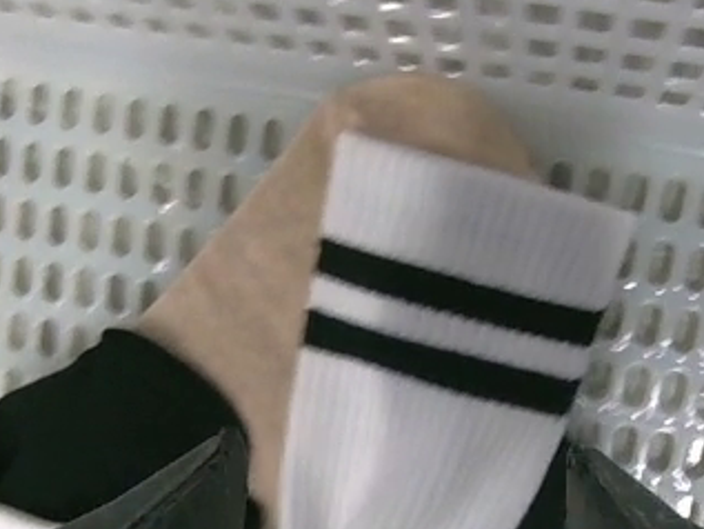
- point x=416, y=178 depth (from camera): 205 millimetres
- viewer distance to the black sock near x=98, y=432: 222 millimetres
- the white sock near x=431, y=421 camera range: 199 millimetres
